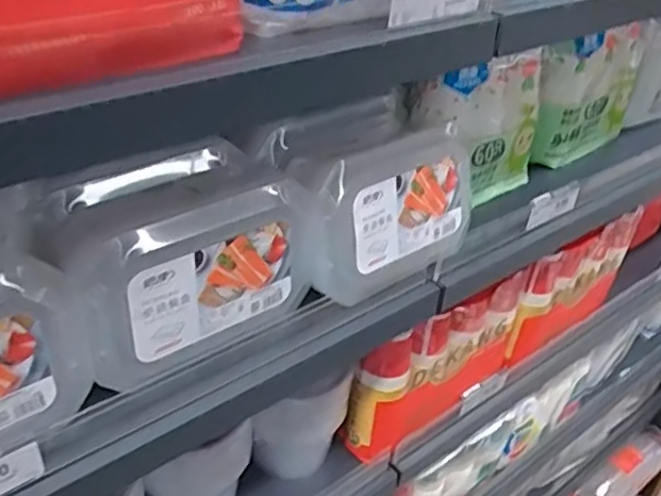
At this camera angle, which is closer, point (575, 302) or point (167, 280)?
point (167, 280)

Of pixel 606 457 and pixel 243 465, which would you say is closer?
pixel 243 465

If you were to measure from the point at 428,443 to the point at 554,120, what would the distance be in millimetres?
465

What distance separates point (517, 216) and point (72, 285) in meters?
0.532

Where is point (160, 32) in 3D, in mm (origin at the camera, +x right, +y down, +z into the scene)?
(-96, -122, 379)

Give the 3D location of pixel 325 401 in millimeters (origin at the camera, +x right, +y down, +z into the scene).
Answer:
(-6, 175, 771)

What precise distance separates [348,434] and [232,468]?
197 mm

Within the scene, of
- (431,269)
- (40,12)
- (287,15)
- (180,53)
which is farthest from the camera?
(431,269)

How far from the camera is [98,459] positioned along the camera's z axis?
1.621 ft

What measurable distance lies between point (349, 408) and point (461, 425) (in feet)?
0.698

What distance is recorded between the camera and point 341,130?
69.3 centimetres

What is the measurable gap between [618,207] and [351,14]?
61.0 cm

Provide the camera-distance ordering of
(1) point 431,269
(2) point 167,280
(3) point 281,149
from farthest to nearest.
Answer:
(1) point 431,269 > (3) point 281,149 > (2) point 167,280

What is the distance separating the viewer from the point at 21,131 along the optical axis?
1.134 feet

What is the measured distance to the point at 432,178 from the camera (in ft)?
2.203

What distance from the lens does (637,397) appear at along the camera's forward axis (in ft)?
5.844

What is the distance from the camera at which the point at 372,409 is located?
822 mm

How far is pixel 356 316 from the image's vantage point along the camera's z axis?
2.102 feet

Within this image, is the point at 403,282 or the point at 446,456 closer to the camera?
the point at 403,282

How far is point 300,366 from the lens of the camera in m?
0.604

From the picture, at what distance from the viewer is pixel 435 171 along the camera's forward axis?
2.206 feet

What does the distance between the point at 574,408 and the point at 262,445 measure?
2.661 feet

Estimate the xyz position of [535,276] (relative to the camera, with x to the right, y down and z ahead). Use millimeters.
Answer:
(284, 39, 945)
